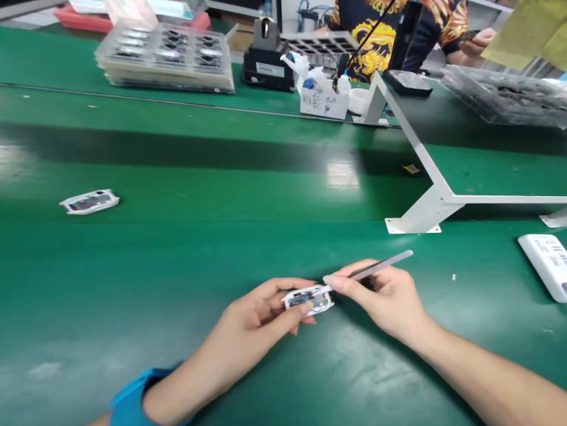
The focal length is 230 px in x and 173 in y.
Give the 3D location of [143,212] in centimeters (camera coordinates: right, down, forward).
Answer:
(-18.3, -0.2, 40.5)

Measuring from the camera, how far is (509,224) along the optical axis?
0.345 meters

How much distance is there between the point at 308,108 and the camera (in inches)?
22.46

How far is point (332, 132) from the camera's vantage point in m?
0.566

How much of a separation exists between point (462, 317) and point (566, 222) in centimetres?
38.5

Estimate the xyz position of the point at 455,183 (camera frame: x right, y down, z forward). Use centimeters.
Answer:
(20.2, -4.7, 23.3)

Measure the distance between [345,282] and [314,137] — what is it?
452 mm

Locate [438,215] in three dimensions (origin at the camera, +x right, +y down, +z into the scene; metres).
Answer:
(0.205, 0.005, 0.271)

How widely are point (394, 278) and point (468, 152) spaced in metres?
0.272

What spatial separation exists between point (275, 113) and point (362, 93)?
9.18 inches

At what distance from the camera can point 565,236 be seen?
1.065ft

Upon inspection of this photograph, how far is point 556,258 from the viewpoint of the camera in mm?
268

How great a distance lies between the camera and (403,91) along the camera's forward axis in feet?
1.300

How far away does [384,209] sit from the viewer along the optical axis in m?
0.381

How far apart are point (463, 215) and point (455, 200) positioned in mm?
194

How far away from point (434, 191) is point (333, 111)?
432mm

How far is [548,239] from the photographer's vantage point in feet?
0.950

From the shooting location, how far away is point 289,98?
64.3 centimetres
